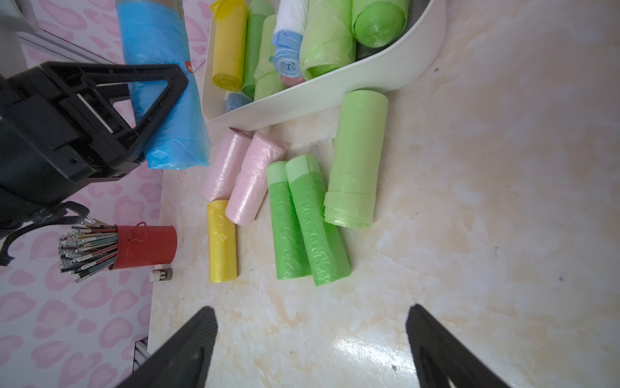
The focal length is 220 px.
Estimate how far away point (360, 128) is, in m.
0.225
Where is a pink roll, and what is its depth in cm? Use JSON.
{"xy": [265, 152], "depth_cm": 31.9}
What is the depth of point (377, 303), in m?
0.237
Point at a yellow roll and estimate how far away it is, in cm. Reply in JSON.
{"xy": [222, 232], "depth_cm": 37.3}
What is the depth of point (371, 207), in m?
0.229
